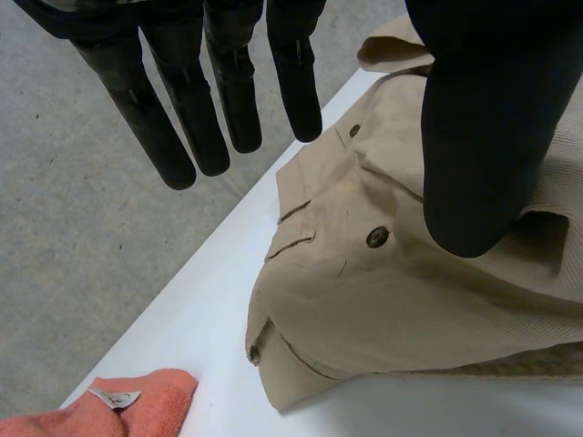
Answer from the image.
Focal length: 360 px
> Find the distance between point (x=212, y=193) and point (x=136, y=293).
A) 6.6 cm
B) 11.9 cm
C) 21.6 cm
C
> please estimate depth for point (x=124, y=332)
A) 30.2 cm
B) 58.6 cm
B
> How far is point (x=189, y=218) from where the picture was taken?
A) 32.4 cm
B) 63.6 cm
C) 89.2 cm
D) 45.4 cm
B
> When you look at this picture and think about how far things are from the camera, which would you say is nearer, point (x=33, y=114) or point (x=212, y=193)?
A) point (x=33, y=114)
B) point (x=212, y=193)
A
